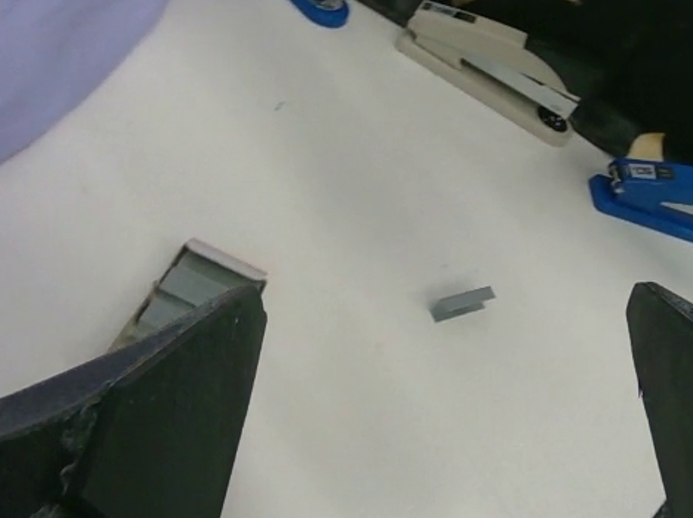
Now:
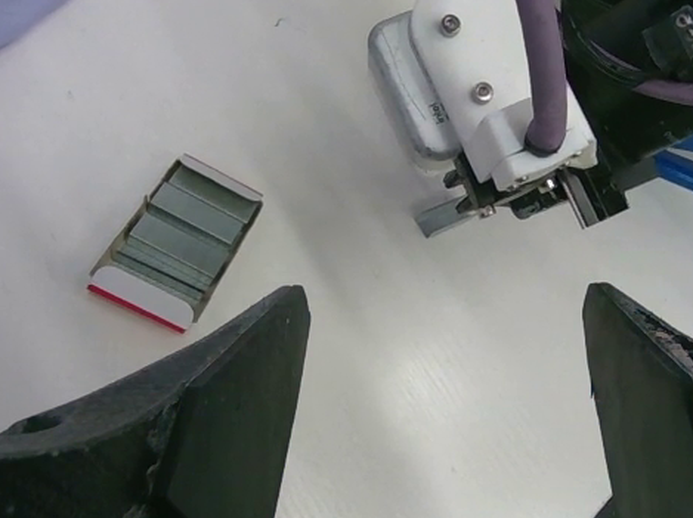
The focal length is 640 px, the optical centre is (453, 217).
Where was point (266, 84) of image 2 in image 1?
[268, 166]
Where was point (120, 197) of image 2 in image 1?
[131, 283]
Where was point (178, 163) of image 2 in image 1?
[185, 248]
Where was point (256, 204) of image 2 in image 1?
[260, 283]
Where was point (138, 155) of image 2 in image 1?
[148, 242]
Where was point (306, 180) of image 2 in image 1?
[308, 256]
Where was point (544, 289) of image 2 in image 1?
[546, 350]
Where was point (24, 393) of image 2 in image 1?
hidden
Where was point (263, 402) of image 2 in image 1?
on the gripper
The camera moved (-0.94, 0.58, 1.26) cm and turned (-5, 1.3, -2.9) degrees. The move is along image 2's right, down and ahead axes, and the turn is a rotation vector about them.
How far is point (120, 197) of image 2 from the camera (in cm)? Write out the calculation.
Match in image 1: (131, 283)
Lens distortion: small
With the camera's turn undone = (131, 283) rotated by (5, -1.3, 2.9) degrees = (112, 211)
Disparity in y = 211 − 197 = 14 px
Pixels from centre = 211 − 217 = -6 px
Depth = (focal length × move down − pixels from centre × move ahead) ÷ disparity = (640 × 0.58 − (-6) × 1.26) ÷ 14 = (371.2 − (-7.56)) ÷ 14 = 378.76 ÷ 14 = 27.1 cm
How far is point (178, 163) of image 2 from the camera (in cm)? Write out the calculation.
Match in image 1: (185, 248)
Lens distortion: small
With the camera's turn undone = (185, 248) rotated by (5, -1.3, 2.9) degrees = (168, 178)
Disparity in y = 178 − 163 = 15 px
Pixels from centre = 178 − 217 = -39 px
Depth = (focal length × move down − pixels from centre × move ahead) ÷ disparity = (640 × 0.58 − (-39) × 1.26) ÷ 15 = (371.2 − (-49.14)) ÷ 15 = 420.34 ÷ 15 = 28.0 cm
